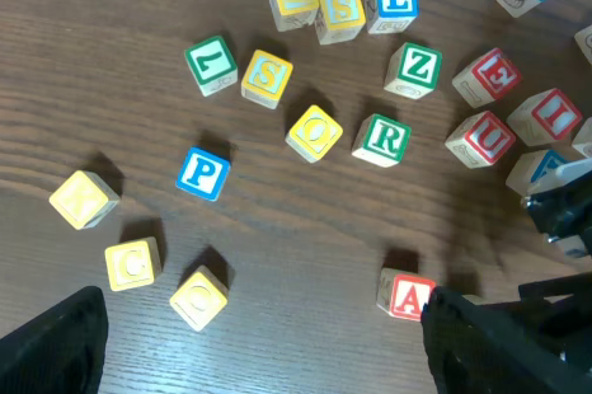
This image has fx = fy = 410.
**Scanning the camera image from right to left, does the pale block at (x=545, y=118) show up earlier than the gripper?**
Yes

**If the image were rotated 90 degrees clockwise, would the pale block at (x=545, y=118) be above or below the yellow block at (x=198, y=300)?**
Below

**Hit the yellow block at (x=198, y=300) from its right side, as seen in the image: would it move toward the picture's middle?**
No

